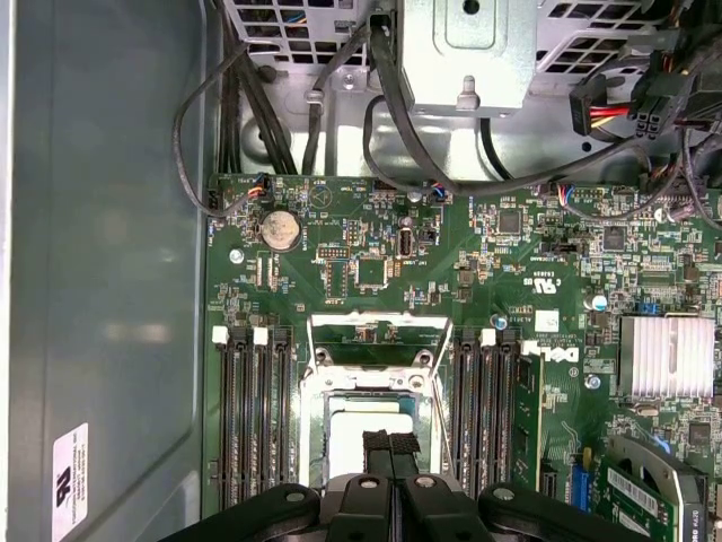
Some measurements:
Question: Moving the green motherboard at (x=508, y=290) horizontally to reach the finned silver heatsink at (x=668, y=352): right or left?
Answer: Right

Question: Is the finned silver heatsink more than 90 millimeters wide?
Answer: No

